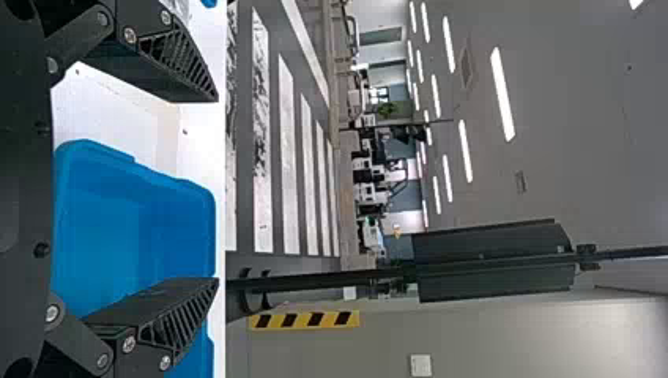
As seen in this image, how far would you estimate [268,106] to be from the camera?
10.988 ft

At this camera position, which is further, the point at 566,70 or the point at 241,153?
the point at 566,70

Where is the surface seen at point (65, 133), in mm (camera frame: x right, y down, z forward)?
(-289, -57, 358)

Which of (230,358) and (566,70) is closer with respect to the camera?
(230,358)

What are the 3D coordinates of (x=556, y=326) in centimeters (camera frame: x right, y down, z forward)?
(135.4, 86.9, 211.0)

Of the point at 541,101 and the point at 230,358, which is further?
the point at 541,101

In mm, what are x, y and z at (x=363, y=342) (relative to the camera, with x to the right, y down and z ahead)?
(159, 1038, 2279)

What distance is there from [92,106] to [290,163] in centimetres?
358.8

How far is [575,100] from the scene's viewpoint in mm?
2955

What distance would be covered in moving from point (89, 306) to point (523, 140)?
452.7cm

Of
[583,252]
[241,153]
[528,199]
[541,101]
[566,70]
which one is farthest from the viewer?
[528,199]

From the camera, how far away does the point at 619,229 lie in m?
2.513

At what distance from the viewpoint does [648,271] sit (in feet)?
7.369

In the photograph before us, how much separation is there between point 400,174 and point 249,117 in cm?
615.1

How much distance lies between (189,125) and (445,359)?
7.222 feet

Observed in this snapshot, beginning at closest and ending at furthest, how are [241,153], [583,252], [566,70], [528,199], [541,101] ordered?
[583,252] → [241,153] → [566,70] → [541,101] → [528,199]

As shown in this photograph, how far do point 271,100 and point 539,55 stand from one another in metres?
2.798

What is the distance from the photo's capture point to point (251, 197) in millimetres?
2735

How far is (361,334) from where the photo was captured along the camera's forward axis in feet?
7.519

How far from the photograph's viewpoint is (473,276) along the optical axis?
161.7cm

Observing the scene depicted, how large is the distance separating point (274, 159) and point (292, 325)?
164.2 centimetres

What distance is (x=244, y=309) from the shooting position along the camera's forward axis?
240.7cm

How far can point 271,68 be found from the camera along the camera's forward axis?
11.762 ft
